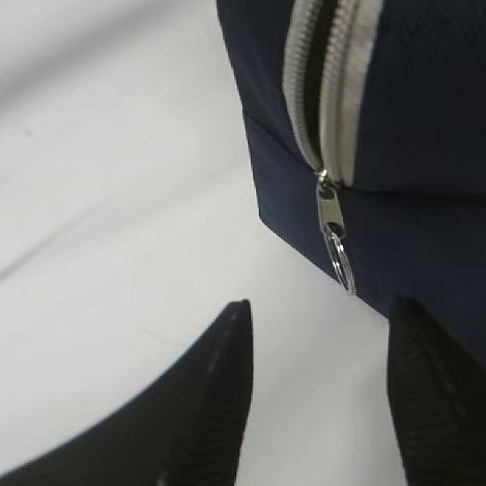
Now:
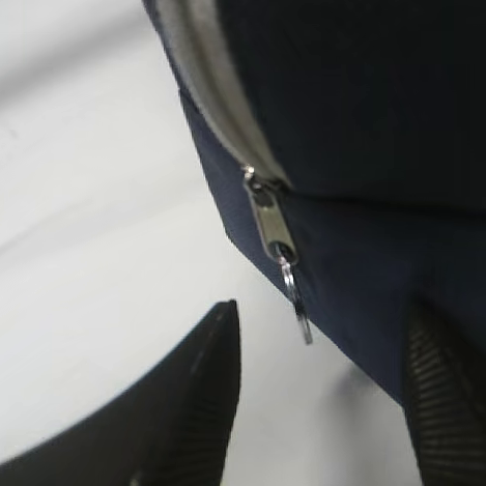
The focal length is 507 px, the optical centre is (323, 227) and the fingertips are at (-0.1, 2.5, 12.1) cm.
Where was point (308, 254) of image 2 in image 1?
[353, 231]
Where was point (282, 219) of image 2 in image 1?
[339, 207]
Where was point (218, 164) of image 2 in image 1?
[279, 165]
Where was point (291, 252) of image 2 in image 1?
[341, 229]
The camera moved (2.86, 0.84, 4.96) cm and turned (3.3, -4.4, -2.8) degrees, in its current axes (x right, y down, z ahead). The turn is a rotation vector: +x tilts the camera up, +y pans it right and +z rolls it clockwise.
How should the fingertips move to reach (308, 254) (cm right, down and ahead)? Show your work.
Same point in image 1: (353, 231)
Lens distortion: small
Without the rotation = (353, 231) rotated by (-3.3, 4.4, 2.8) degrees = (391, 263)
Disparity in x = 391 − 308 = 83 px
Pixels from centre = 391 − 323 = 68 px
Depth = (focal length × move right − pixels from centre × move ahead) ÷ disparity = (507 × 2.86 − 68 × 4.96) ÷ 83 = (1450.02 − 337.28) ÷ 83 = 1112.74 ÷ 83 = 13.4 cm
Right of the camera = (x − centre x) × depth ÷ focal length = (308 − 323) × 13.4 ÷ 507 = -0.4 cm
Down from the camera = (y − centre y) × depth ÷ focal length = (254 − 227) × 13.4 ÷ 507 = 0.7 cm
Offset = (right, down, depth) − fingertips = (-0.4, 0.7, 13.4) − (-0.1, 2.5, 12.1) = (-0.3, -1.8, 1.3) cm
If I closed now, would that point be between the fingertips? no
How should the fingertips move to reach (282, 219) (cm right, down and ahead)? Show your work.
Same point in image 1: (339, 207)
Lens distortion: small
Without the rotation = (339, 207) rotated by (-3.3, 4.4, 2.8) degrees = (378, 238)
Disparity in x = 378 − 282 = 96 px
Pixels from centre = 378 − 323 = 55 px
Depth = (focal length × move right − pixels from centre × move ahead) ÷ disparity = (507 × 2.86 − 55 × 4.96) ÷ 96 = (1450.02 − 272.8) ÷ 96 = 1177.22 ÷ 96 = 12.3 cm
Right of the camera = (x − centre x) × depth ÷ focal length = (282 − 323) × 12.3 ÷ 507 = -1.0 cm
Down from the camera = (y − centre y) × depth ÷ focal length = (219 − 227) × 12.3 ÷ 507 = -0.2 cm
Offset = (right, down, depth) − fingertips = (-1.0, -0.2, 12.3) − (-0.1, 2.5, 12.1) = (-0.9, -2.7, 0.2) cm
If I closed now, would that point be between the fingertips? no
